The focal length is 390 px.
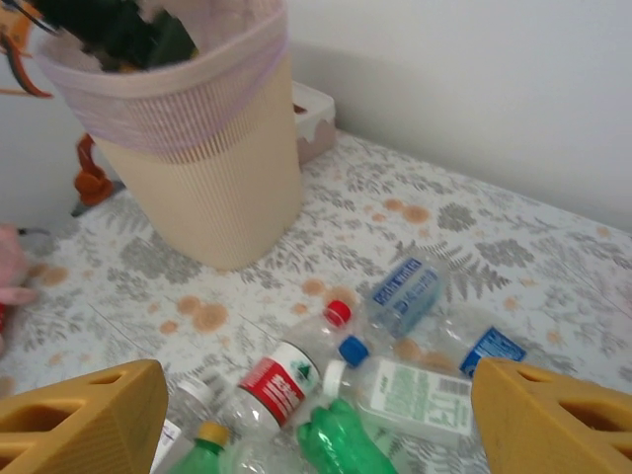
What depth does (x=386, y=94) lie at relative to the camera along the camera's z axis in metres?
0.732

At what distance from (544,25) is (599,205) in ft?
0.915

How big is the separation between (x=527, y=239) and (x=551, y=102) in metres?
0.198

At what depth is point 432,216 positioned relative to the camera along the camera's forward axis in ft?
1.972

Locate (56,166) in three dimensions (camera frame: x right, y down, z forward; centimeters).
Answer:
(-47.7, -12.8, 70.6)

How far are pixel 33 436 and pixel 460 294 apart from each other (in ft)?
1.625

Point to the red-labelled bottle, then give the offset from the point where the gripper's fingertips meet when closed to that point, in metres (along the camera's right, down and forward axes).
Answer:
[287, 375], offset (-0.029, 0.103, 0.289)

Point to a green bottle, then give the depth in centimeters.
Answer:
(341, 438), 35.0 centimeters

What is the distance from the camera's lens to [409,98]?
70.3 centimetres

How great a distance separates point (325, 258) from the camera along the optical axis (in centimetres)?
56.6

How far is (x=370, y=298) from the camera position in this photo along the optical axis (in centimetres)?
44.9

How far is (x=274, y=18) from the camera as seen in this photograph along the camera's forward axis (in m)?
0.408

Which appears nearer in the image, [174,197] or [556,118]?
[174,197]

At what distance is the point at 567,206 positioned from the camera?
62.4 cm

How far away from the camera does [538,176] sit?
2.050ft

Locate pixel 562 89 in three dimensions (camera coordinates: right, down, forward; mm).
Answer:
(338, -202, 531)

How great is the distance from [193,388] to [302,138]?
1.477 ft

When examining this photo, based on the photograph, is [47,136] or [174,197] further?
[47,136]

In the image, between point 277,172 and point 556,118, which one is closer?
point 277,172
